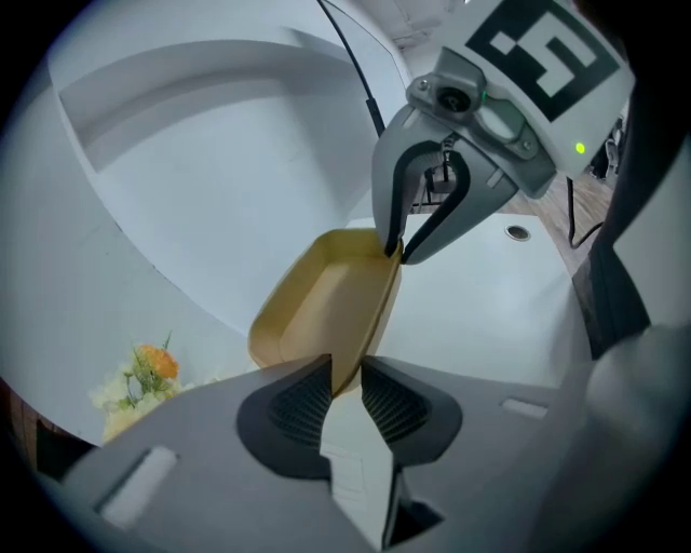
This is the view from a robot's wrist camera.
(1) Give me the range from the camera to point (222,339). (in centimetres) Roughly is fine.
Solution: About 26 centimetres.
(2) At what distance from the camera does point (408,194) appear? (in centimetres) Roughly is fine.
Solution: About 12 centimetres.
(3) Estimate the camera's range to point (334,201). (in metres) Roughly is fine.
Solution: About 0.78 metres.
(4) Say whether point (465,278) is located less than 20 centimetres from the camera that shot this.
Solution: No.
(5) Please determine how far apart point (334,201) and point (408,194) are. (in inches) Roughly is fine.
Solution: About 29 inches.
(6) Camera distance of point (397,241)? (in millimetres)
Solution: About 135 millimetres.
